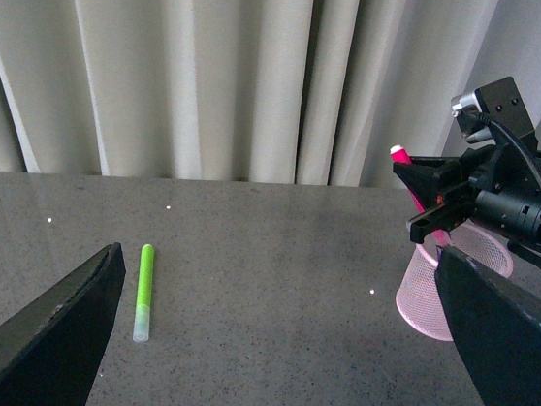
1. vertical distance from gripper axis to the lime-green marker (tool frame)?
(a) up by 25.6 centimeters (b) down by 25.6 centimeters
(b)
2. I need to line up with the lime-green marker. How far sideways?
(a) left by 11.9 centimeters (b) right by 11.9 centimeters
(a)
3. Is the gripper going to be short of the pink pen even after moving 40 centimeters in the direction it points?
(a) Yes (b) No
(b)
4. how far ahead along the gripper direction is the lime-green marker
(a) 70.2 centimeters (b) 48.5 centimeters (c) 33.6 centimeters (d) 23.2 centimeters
(d)
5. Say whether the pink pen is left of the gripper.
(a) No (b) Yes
(a)
